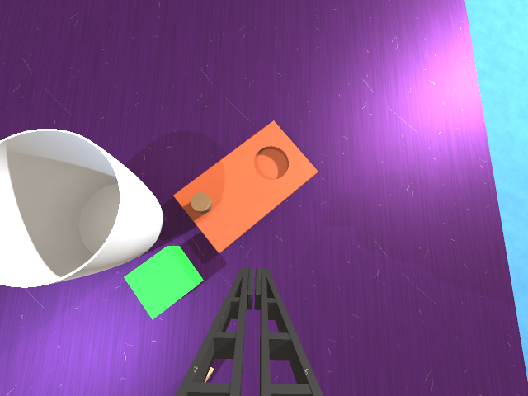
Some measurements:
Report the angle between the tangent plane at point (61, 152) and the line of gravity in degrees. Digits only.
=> 2
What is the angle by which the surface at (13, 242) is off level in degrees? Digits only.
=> 87
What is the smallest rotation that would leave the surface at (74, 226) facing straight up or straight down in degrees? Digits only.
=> 82
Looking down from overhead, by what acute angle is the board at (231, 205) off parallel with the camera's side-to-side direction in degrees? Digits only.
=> 40
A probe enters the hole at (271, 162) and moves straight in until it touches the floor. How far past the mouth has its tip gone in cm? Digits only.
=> 0.7
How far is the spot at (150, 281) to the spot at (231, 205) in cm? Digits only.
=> 8.7
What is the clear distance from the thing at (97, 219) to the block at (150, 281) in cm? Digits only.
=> 0.9
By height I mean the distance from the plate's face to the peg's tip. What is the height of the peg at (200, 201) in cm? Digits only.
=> 1.4
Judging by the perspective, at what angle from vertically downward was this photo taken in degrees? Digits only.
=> 12
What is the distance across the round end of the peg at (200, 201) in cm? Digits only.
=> 1.6
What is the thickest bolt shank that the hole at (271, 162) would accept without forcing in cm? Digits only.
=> 3.3
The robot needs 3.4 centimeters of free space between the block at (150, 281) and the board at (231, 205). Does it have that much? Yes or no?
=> no
